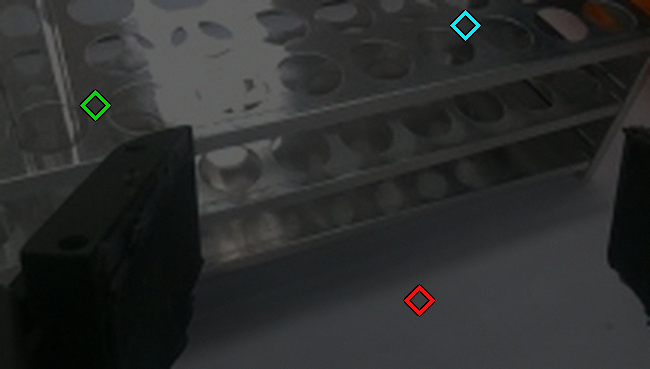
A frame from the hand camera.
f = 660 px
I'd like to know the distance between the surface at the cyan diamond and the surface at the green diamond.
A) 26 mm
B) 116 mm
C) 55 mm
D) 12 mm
B
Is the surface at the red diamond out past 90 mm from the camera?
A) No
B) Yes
B
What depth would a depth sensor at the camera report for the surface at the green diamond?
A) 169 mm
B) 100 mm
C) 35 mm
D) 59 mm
A
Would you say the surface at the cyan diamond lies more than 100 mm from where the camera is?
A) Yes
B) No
A
